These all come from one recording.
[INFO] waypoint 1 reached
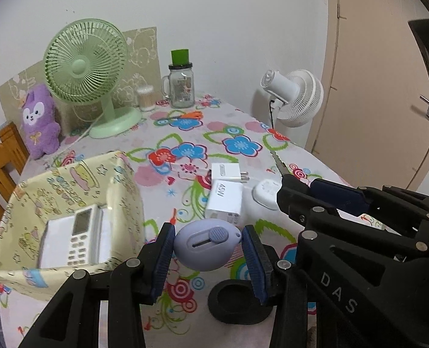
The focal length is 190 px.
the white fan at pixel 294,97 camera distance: 711 millimeters
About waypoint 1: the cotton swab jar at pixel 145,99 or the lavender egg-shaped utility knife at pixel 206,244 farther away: The cotton swab jar
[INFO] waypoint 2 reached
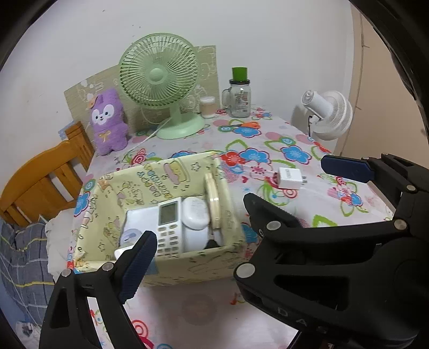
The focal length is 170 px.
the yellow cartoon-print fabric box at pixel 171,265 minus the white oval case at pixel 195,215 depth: -106 millimeters
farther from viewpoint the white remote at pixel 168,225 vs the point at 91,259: The white remote at pixel 168,225
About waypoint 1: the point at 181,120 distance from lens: 488 millimeters
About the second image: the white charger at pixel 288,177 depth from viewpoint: 291 millimeters
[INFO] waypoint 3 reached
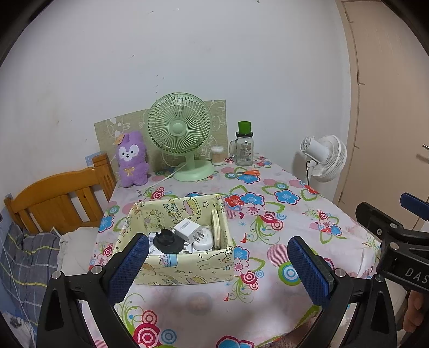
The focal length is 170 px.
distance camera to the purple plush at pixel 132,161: 594 millimeters
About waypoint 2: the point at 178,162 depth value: 236 millimeters
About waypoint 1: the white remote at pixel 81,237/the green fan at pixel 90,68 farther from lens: The green fan
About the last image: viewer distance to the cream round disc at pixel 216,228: 296 millimeters
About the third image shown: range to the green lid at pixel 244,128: 649 millimeters
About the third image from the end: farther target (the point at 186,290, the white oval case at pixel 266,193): The white oval case at pixel 266,193
